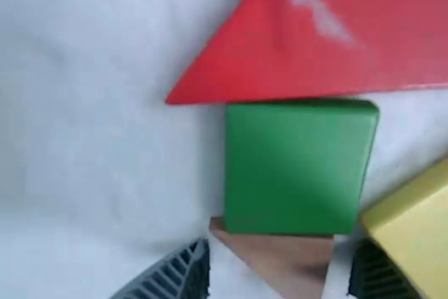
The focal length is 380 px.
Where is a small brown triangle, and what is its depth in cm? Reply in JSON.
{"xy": [292, 263], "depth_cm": 11.7}
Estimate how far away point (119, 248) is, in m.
0.124
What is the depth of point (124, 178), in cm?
11.3
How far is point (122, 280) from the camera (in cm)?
13.1
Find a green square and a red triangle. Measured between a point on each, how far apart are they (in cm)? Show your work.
Green square: pixel (297, 155), depth: about 9.8 cm
Red triangle: pixel (412, 31), depth: about 8.4 cm
Offset in the image plane: about 3.4 cm
Depth offset = 9.8 - 8.4 = 1.4 cm
Straight-line distance = sqrt(offset in the image plane^2 + depth offset^2) = sqrt(3.4^2 + 1.4^2) = 3.7 cm
